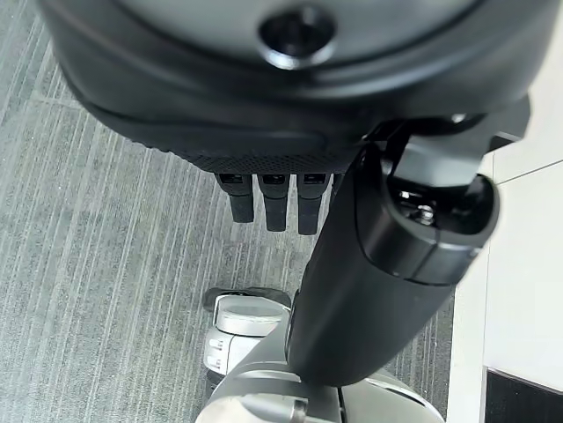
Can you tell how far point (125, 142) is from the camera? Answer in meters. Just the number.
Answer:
0.560
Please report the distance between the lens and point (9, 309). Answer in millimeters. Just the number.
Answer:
500
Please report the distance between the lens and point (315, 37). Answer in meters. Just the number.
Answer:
0.044
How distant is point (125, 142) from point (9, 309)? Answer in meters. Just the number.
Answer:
0.390
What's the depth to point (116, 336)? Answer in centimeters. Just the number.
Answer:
52.5
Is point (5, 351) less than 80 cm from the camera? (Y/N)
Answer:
Y
